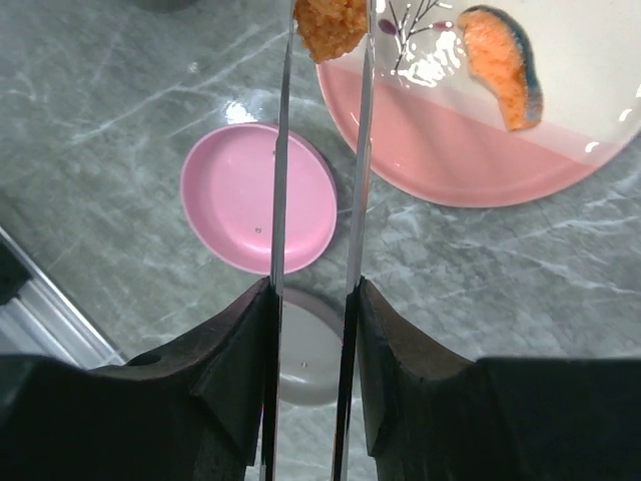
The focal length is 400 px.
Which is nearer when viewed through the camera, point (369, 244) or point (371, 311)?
point (371, 311)

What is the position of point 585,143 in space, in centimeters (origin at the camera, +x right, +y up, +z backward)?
(15.8, 5.8, -24.0)

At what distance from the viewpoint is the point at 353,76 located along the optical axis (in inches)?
10.17

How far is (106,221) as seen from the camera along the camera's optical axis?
337mm

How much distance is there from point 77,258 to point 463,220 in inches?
13.09

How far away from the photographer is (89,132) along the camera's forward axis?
0.32 metres

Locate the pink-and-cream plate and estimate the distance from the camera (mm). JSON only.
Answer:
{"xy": [472, 151], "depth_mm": 256}

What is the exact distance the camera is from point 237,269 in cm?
32.4

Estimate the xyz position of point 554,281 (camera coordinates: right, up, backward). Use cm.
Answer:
(16.0, -3.0, -27.6)

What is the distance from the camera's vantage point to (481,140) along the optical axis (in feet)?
0.83

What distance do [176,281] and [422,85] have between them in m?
0.25

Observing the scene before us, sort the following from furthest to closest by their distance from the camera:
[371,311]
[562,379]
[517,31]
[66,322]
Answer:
[66,322] > [517,31] > [371,311] > [562,379]

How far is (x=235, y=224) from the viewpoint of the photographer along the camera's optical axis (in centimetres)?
30.7

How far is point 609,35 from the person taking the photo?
8.82 inches

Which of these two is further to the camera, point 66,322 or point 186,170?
point 66,322

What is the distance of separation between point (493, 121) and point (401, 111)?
58 mm

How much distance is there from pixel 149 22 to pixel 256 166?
131 mm

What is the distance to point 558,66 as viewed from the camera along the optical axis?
0.764 feet
